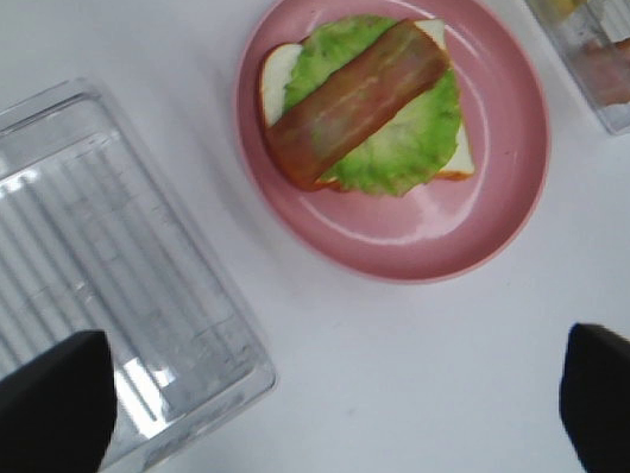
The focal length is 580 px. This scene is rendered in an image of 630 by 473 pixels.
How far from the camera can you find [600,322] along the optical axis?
0.411m

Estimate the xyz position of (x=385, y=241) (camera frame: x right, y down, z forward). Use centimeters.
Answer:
(4.6, 0.3, 38.1)

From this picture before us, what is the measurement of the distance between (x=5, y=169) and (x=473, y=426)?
0.325 m

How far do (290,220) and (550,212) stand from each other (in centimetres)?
19.0

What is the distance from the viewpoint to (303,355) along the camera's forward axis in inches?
14.53

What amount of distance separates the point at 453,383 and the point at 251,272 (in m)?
0.150

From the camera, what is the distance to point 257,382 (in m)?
0.363

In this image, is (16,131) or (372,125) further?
(372,125)

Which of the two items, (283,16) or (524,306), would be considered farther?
(524,306)

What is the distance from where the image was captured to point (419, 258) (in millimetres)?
379

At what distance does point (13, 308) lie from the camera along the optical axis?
1.117ft

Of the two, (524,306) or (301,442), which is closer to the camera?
(301,442)

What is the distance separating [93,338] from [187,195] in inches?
10.14

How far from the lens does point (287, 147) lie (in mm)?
348

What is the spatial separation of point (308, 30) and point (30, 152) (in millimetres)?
185

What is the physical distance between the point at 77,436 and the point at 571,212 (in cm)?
38.6

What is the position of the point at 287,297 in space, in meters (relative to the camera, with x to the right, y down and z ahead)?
(-0.017, 0.038, 0.371)

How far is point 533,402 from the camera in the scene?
1.295ft

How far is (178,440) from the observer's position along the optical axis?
33.8 centimetres

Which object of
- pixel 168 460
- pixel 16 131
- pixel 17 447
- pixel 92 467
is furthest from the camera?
pixel 168 460

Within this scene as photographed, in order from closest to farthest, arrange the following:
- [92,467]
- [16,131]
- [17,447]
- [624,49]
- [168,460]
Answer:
[17,447]
[92,467]
[16,131]
[168,460]
[624,49]

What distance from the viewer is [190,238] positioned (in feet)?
1.189

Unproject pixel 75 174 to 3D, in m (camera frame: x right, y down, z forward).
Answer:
(-0.141, -0.037, 0.353)
